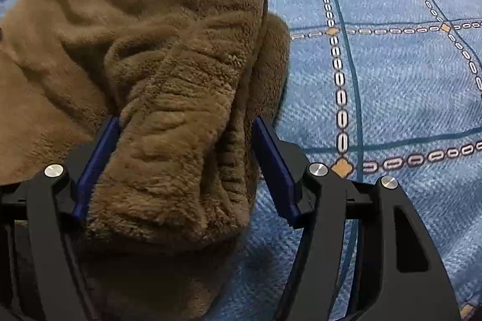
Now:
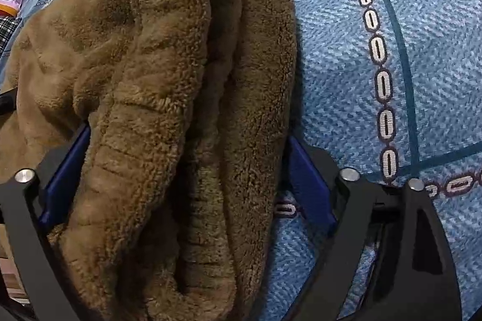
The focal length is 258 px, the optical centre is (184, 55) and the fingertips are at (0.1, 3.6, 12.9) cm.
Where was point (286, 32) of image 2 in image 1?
[286, 54]
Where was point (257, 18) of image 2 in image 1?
[272, 39]
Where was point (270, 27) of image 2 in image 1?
[279, 47]
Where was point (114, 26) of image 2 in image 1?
[179, 7]
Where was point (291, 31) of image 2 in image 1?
[288, 54]
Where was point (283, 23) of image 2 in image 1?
[285, 48]
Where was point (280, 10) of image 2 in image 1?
[285, 40]
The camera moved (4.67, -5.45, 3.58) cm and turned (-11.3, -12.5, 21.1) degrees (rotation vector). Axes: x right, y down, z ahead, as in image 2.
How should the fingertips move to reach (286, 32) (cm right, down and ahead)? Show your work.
Match in image 1: (286, 54)
Lens distortion: small
Corrected for the turn = (286, 54) rotated by (11.3, 12.5, -21.1) degrees = (344, -54)
Disparity in y = -54 - 32 = -86 px
Pixels from centre = -54 - 55 = -109 px
Depth = (focal length * move down - pixels from centre * move ahead) / disparity = (258 * (-5.45) - (-109) * 3.58) / (-86) = (-1406.1 - (-390.22)) / (-86) = -1015.88 / (-86) = 11.8 cm
Right of the camera ~ 5.0 cm
Down from the camera ~ -1.1 cm
From the fingertips = (right, down, depth) - fingertips = (5.0, -1.1, 11.8) - (0.1, 3.6, 12.9) = (4.9, -4.7, -1.1) cm
Between the fingers? no
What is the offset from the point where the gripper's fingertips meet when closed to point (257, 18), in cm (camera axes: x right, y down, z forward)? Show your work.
Match in image 1: (272, 39)
Lens distortion: small
Corrected for the turn = (272, 39) rotated by (11.3, 12.5, -21.1) degrees = (322, -64)
Disparity in y = -64 - 18 = -82 px
Pixels from centre = -64 - 55 = -119 px
Depth = (focal length * move down - pixels from centre * move ahead) / disparity = (258 * (-5.45) - (-119) * 3.58) / (-82) = (-1406.1 - (-426.02)) / (-82) = -980.08 / (-82) = 12.0 cm
Right of the camera = (x - centre x) * depth / focal length = (257 - 184) * 12.0 / 258 = 3.4 cm
Down from the camera = (y - centre y) * depth / focal length = (18 - 55) * 12.0 / 258 = -1.7 cm
From the fingertips = (right, down, depth) - fingertips = (3.4, -1.7, 12.0) - (0.1, 3.6, 12.9) = (3.3, -5.3, -0.9) cm
Between the fingers? no
